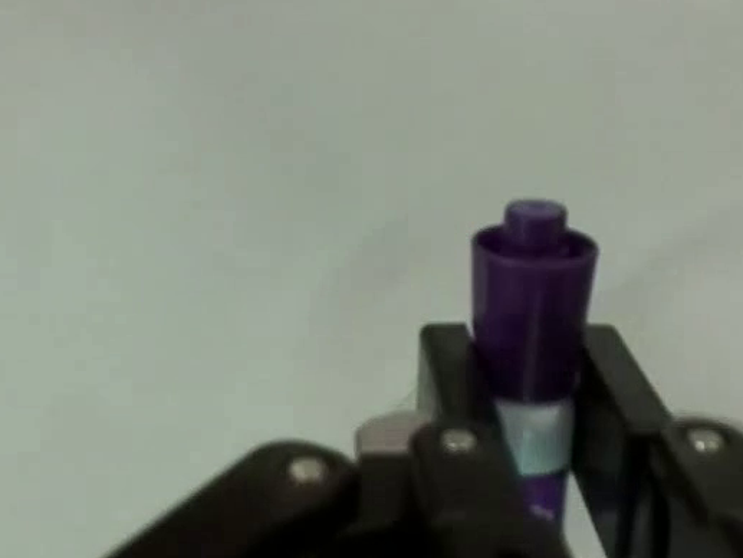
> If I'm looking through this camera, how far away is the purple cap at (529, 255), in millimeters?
About 159 millimeters
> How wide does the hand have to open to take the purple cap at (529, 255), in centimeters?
About 1.7 centimeters
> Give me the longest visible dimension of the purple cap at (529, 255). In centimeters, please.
About 3.1 centimeters
